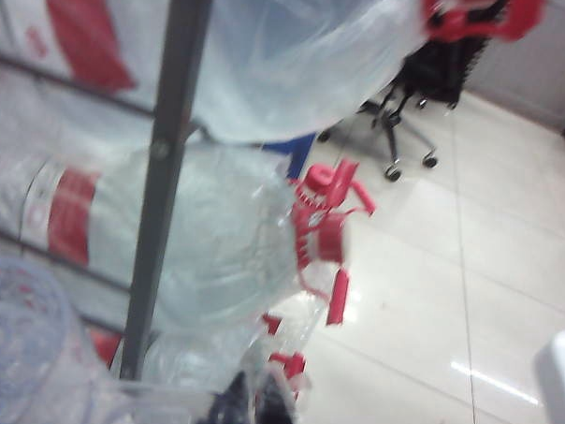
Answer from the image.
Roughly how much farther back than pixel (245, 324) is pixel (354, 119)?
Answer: Roughly 1.54 meters.
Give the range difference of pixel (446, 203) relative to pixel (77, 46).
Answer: Roughly 1.54 meters.
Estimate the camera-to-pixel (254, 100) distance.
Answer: Roughly 0.33 meters.
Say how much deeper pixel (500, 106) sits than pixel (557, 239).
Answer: Roughly 1.26 meters.
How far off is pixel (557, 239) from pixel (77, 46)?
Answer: Roughly 2.13 meters.
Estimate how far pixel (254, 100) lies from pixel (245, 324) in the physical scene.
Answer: Roughly 0.48 meters.
